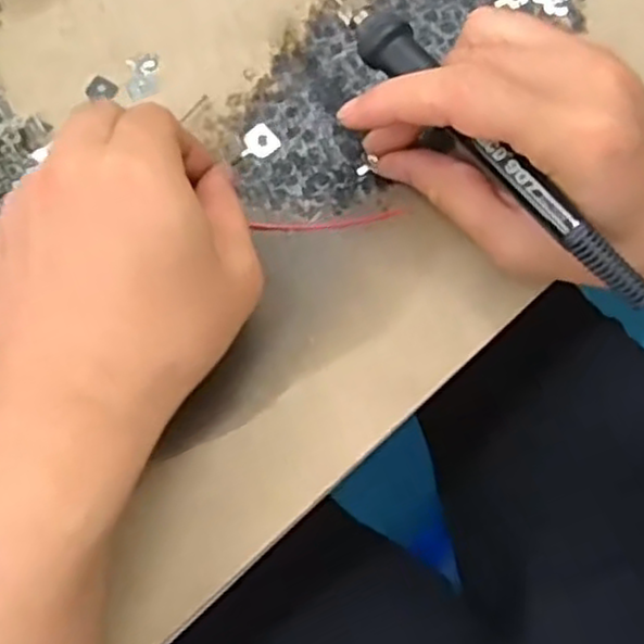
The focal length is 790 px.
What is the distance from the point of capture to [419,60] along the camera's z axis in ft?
0.96

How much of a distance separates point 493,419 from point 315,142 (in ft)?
0.97

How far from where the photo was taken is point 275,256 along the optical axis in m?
0.34

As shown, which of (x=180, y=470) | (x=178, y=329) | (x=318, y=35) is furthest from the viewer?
(x=318, y=35)

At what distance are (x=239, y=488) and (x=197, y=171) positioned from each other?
12.5 centimetres

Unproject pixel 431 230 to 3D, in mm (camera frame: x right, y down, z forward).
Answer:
(47, -40, 337)

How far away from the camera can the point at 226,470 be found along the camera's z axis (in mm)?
320

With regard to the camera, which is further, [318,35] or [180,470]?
[318,35]

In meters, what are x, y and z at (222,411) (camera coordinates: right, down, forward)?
(-0.040, 0.033, 0.325)

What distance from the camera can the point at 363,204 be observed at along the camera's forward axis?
34.0cm

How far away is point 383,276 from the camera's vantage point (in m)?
0.33

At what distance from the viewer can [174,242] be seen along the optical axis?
254 mm

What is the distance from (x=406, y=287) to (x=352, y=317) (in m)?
0.03

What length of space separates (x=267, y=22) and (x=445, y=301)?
0.15m

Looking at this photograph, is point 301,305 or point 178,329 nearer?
point 178,329

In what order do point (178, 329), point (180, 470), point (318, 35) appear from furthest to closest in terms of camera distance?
point (318, 35)
point (180, 470)
point (178, 329)

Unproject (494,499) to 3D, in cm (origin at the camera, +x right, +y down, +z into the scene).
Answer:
(11.7, 11.6, 57.1)

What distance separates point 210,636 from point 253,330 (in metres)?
0.29

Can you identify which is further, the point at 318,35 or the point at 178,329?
the point at 318,35

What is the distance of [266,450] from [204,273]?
0.295 feet

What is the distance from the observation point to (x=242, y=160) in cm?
34.3

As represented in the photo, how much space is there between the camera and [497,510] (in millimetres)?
570

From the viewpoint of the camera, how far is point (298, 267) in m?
0.34
